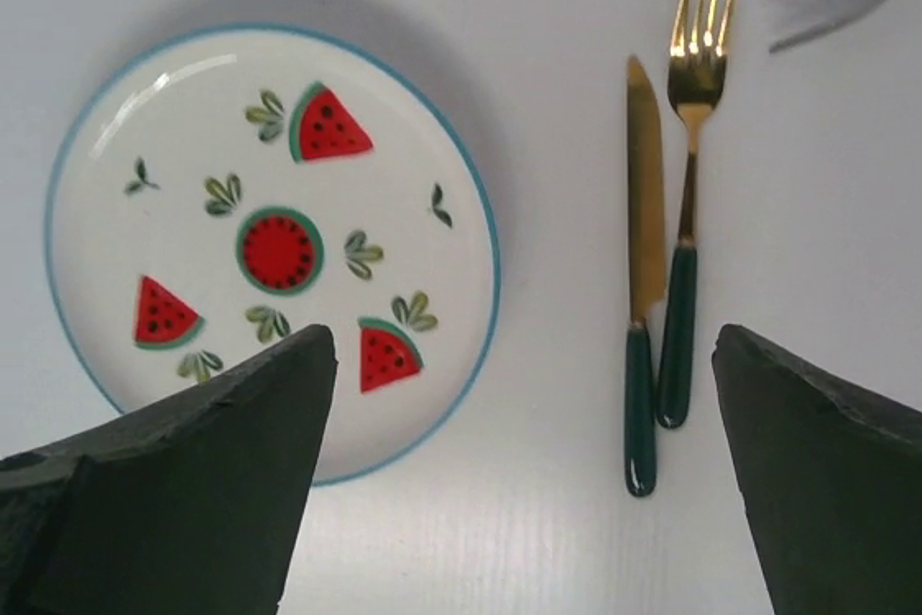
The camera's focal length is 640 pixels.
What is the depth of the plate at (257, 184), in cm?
28.9
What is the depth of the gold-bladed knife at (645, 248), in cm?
28.9
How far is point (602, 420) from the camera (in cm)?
30.1
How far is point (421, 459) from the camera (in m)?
0.31
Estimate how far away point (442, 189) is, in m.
0.28
